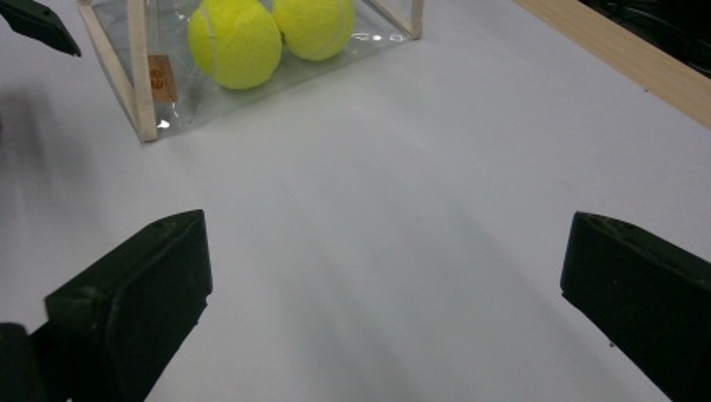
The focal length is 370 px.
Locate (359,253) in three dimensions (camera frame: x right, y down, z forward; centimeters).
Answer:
(0.3, 3.2, 22.0)

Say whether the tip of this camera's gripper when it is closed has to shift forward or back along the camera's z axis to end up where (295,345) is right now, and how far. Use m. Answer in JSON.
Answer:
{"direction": "forward", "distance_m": 0.080}

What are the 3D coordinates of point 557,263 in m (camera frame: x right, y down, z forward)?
(0.122, 0.038, 0.218)

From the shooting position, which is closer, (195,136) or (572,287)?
(572,287)

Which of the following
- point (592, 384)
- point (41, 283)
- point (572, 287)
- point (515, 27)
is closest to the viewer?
point (572, 287)

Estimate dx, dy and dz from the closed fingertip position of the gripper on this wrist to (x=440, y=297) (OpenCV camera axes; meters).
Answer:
(0.039, 0.048, 0.094)

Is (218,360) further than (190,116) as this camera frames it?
No

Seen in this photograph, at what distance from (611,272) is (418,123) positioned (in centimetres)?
21.4

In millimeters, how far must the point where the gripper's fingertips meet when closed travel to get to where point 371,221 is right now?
120

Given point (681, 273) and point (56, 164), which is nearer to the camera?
point (681, 273)

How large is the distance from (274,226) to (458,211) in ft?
0.389

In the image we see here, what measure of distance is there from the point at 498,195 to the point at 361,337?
13.0 centimetres

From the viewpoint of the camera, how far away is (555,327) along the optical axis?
0.198m

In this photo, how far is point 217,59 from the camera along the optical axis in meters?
0.251

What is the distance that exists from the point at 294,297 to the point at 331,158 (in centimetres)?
10.2

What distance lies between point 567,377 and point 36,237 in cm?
31.5

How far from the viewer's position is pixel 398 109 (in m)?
0.285

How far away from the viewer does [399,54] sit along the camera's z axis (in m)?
0.321

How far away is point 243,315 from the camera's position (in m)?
0.200

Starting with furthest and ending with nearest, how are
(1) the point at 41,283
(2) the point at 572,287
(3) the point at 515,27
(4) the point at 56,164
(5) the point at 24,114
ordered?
(3) the point at 515,27
(5) the point at 24,114
(4) the point at 56,164
(1) the point at 41,283
(2) the point at 572,287

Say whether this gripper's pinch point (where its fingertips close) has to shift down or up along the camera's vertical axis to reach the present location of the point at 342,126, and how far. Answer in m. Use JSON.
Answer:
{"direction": "up", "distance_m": 0.063}

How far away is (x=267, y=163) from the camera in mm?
256

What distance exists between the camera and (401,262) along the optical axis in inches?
8.56

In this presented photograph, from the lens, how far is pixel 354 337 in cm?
19.4

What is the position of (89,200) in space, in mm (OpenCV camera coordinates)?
(-174, 0, 238)

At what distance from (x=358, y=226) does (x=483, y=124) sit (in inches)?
5.15

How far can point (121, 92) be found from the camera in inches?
10.99
